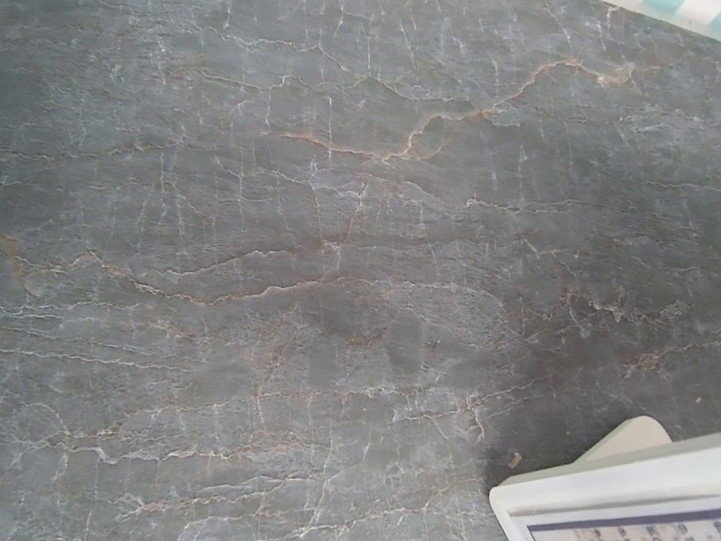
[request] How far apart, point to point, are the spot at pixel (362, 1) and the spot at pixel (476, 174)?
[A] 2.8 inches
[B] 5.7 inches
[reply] [B]
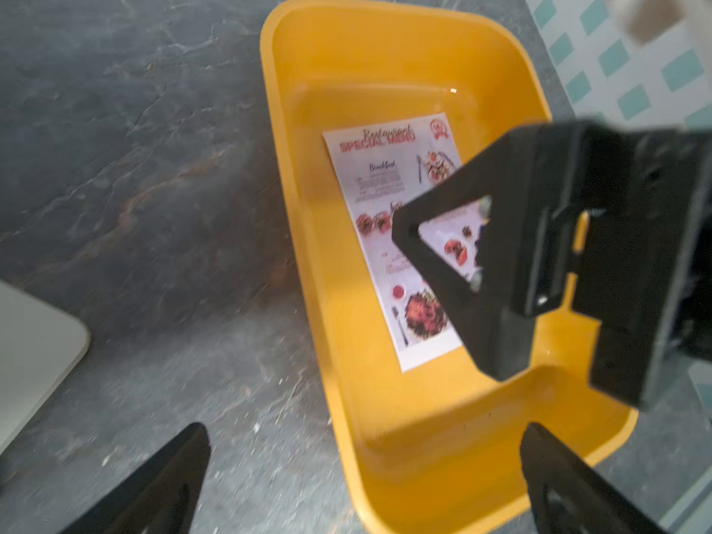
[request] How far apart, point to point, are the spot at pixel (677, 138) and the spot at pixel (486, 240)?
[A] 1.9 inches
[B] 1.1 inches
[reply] [A]
